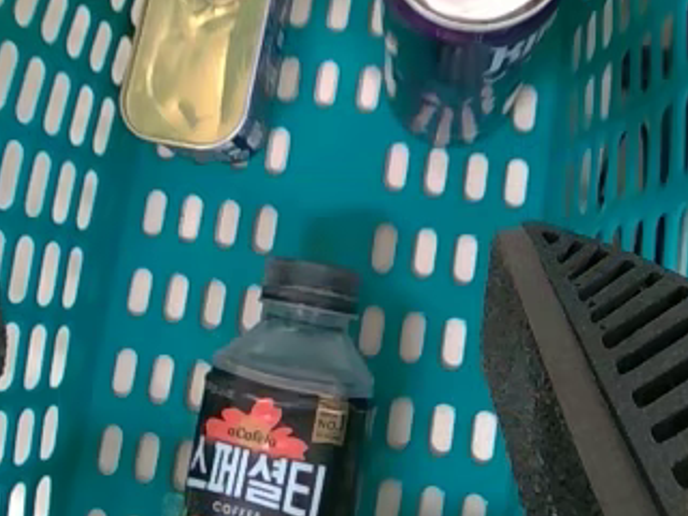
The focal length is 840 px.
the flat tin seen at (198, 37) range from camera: 34.9 cm
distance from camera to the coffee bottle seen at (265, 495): 31.2 cm
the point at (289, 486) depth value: 31.2 cm
